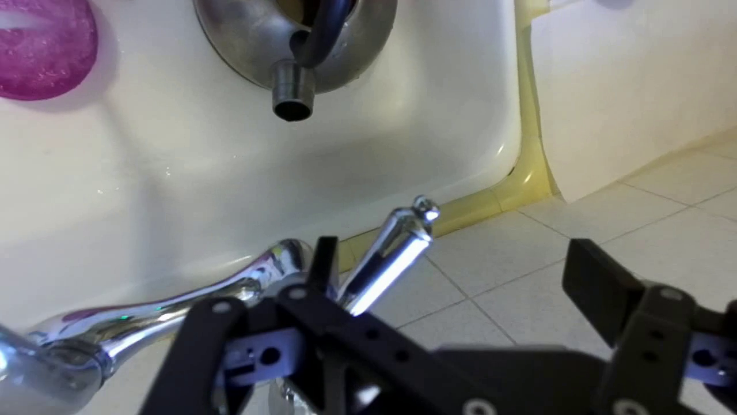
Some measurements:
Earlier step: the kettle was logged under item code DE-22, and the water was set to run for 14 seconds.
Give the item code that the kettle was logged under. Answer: The kettle was logged under item code DE-22.
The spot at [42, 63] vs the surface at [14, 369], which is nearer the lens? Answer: The surface at [14, 369]
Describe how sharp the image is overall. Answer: The image is a little soft and grainy, though the main objects are still easy to make out.
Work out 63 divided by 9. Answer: 7
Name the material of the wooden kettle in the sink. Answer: It's metal, not wood.
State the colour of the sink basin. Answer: White.
